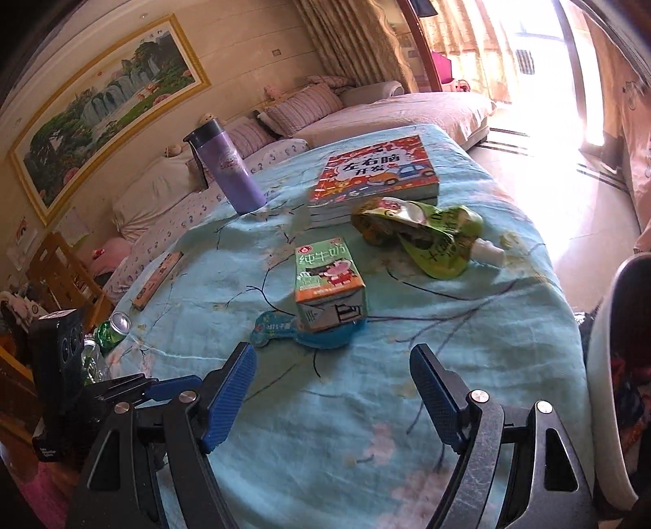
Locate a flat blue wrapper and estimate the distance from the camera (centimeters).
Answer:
(285,332), 20.3 centimeters

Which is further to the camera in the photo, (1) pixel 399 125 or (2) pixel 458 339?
(1) pixel 399 125

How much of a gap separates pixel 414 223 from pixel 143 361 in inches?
15.08

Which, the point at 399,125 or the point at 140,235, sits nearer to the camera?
the point at 399,125

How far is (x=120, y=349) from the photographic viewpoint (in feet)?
1.055

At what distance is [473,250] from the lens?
0.177 metres

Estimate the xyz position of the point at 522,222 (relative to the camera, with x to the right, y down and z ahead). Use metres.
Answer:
(0.185, -0.055, 0.186)

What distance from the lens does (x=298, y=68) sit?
1939 millimetres

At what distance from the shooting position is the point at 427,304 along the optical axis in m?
0.176

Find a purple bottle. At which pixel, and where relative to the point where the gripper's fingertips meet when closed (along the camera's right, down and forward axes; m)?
(230, 173), offset (-0.173, -0.219, 0.251)

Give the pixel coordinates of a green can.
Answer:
(110, 332)

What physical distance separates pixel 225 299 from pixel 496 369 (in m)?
0.280

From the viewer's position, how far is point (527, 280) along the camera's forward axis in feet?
0.461

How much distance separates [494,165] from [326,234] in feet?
4.637

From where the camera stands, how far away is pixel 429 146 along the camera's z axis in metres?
0.371

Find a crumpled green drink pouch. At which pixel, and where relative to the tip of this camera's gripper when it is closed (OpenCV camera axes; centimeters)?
(427, 234), offset (8.2, -7.5, 7.2)

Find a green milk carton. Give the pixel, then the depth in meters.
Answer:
(328, 281), 0.176 meters

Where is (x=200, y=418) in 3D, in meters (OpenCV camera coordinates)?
(-0.044, 0.047, 0.067)

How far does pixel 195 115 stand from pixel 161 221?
1.020 metres

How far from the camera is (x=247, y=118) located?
186.0cm

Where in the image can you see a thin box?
(157,281)

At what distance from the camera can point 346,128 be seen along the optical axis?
1264mm
